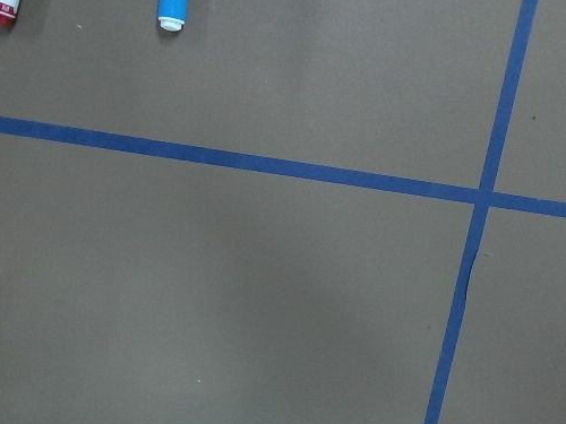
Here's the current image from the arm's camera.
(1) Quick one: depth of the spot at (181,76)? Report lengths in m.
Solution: The spot at (181,76) sits about 0.318 meters away.
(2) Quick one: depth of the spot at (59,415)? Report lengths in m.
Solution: The spot at (59,415) sits about 0.361 meters away.
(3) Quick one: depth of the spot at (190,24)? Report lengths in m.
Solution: The spot at (190,24) sits about 0.312 meters away.
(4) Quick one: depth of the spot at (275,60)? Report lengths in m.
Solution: The spot at (275,60) sits about 0.319 meters away.
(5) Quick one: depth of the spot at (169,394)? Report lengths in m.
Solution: The spot at (169,394) sits about 0.362 meters away.
